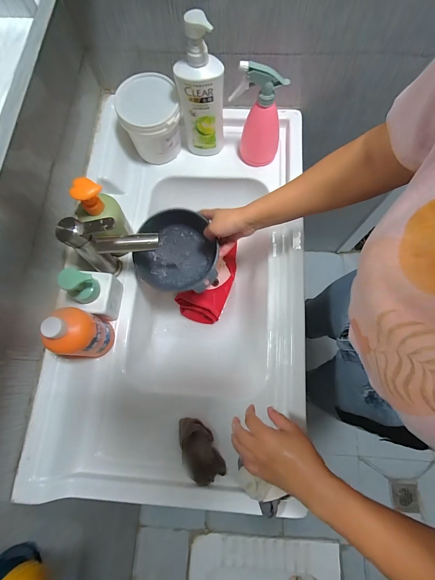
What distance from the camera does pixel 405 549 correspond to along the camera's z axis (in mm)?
270

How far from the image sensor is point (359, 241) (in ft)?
4.237

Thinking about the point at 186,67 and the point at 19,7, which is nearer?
the point at 19,7

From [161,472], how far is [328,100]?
0.830 metres

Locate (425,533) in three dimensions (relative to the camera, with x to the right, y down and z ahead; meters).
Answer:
(0.209, 0.245, 0.283)

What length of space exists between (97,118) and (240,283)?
0.488m

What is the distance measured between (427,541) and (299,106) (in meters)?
0.763

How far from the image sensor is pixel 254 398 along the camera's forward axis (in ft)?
1.683

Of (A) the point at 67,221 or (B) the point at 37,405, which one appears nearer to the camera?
(A) the point at 67,221

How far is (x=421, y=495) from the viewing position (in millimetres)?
1106

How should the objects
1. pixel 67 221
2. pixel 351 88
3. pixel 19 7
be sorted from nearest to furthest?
1. pixel 19 7
2. pixel 67 221
3. pixel 351 88

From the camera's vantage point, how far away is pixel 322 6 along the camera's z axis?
1.576ft

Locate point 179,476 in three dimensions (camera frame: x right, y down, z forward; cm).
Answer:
(-6.4, 31.1, 47.1)

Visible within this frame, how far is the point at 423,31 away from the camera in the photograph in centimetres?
50.6

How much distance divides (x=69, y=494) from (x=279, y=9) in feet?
2.909

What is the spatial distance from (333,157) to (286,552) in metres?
1.471

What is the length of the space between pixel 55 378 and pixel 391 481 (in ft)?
4.279

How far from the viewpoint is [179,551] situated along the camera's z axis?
1140mm

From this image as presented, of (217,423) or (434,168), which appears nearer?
(434,168)

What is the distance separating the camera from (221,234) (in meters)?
0.499

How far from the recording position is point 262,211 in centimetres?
45.4

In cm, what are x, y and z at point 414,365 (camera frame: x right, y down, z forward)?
(14.8, 5.7, 21.1)

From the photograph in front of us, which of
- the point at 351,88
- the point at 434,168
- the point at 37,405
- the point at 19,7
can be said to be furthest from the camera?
the point at 351,88
